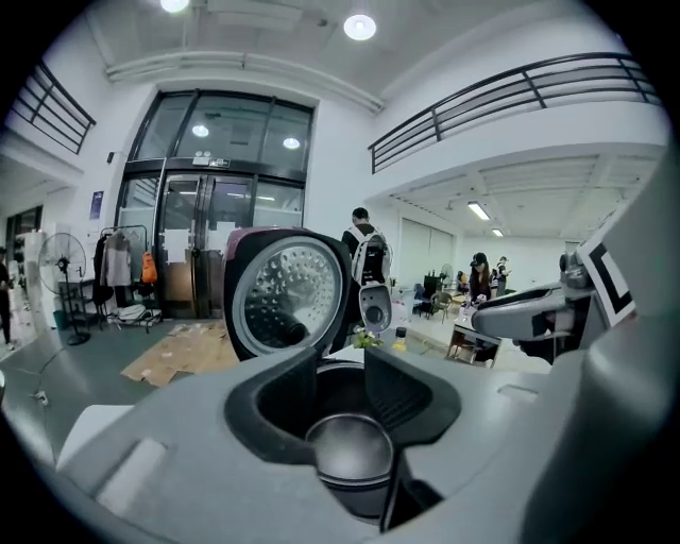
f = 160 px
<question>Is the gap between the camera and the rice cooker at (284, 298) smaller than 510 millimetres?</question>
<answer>yes</answer>
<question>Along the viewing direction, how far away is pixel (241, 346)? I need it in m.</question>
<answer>I'd estimate 0.203 metres.</answer>
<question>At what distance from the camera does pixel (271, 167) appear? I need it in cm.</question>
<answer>Roughly 244.6 centimetres.</answer>
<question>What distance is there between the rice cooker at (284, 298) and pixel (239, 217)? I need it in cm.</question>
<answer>Close to 277.9 centimetres.</answer>
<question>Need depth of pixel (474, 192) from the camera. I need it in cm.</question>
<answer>The camera is 234.7 centimetres from pixel (474, 192).</answer>
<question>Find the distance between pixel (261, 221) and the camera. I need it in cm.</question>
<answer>About 257.2 centimetres.</answer>
